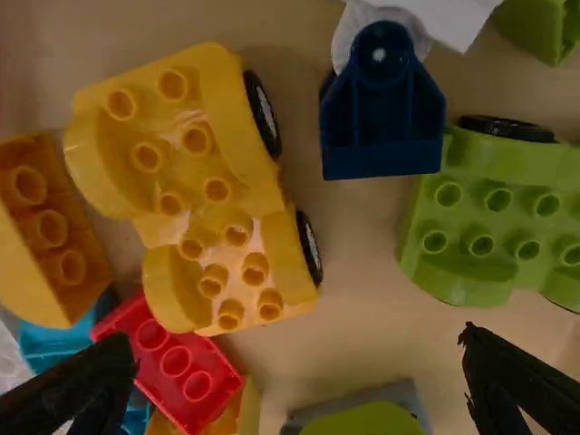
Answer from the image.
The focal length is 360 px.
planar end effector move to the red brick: Left by 2 inches / down by 2 inches.
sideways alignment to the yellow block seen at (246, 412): Left by 1 inch.
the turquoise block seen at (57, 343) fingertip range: 4 inches.
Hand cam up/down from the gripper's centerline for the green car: Up.
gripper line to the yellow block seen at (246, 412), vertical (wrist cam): Down by 3 inches.
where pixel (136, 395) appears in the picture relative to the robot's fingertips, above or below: Below.
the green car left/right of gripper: Right.
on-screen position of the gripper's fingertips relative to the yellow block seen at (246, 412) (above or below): Above.
